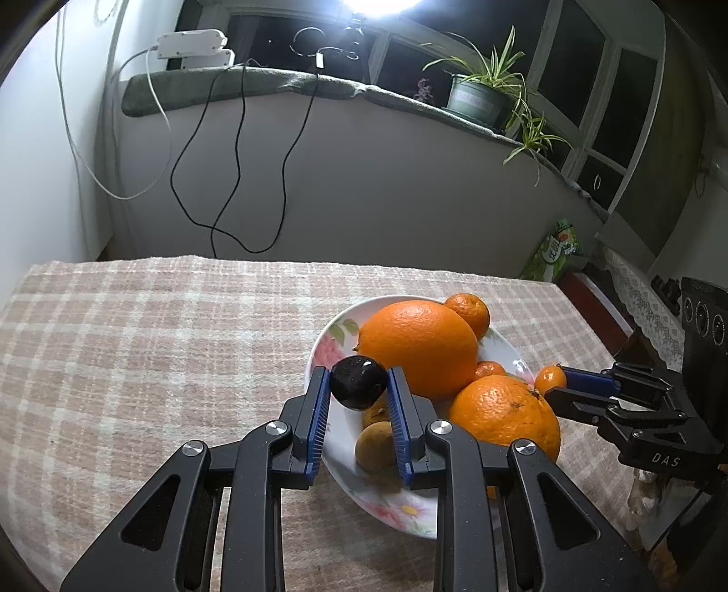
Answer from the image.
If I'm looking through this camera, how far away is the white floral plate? ~17.0 centimeters
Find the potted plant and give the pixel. (478, 98)
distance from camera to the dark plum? ~11.1 centimeters
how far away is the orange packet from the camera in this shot not visible
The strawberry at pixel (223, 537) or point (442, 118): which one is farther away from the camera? not in frame
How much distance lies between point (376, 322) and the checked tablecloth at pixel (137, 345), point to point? ~17.4 centimeters
